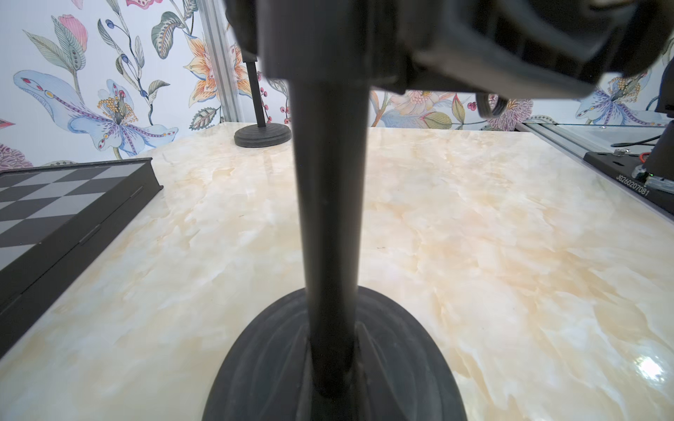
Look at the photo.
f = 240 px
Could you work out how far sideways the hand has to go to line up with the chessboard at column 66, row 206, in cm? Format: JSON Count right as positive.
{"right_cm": -22.5}
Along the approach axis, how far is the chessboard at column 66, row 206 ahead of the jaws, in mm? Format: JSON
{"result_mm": 115}
